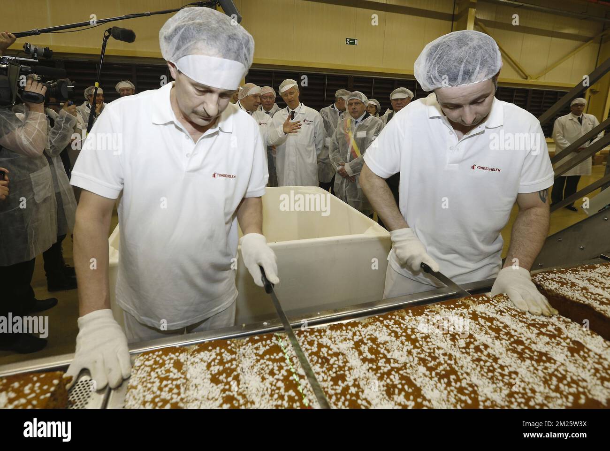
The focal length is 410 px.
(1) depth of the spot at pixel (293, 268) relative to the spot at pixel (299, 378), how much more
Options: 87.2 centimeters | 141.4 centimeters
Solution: 87.2 centimeters
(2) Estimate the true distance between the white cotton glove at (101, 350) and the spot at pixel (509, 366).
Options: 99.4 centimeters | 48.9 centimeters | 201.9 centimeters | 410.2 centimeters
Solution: 99.4 centimeters
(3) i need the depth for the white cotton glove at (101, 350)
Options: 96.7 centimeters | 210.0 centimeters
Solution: 96.7 centimeters
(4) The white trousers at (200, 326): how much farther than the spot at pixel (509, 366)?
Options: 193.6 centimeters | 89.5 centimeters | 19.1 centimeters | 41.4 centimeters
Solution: 41.4 centimeters
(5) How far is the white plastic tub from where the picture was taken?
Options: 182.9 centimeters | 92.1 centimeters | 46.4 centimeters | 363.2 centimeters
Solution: 182.9 centimeters
